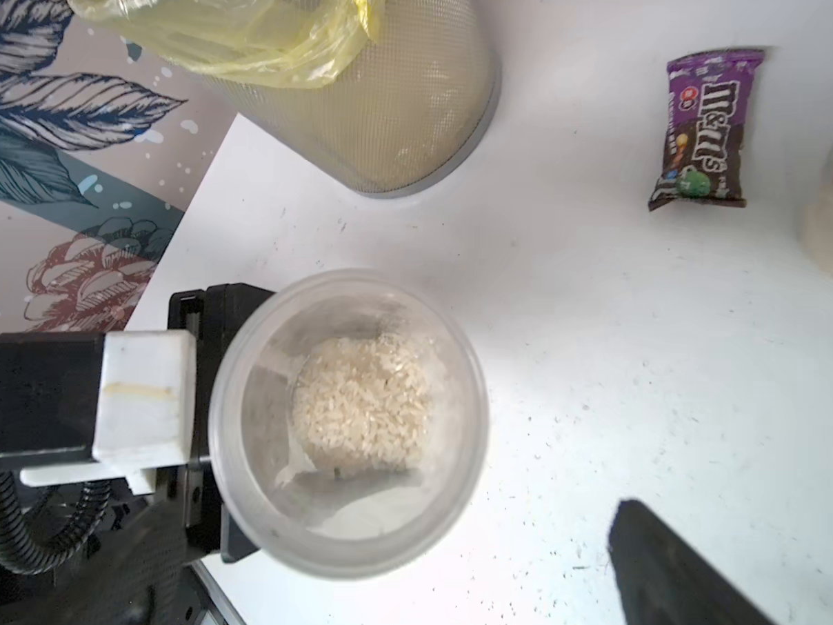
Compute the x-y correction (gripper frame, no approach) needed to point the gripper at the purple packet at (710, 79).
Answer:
9.1 inches right; 1.8 inches up
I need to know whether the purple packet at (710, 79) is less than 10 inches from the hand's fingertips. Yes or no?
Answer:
no
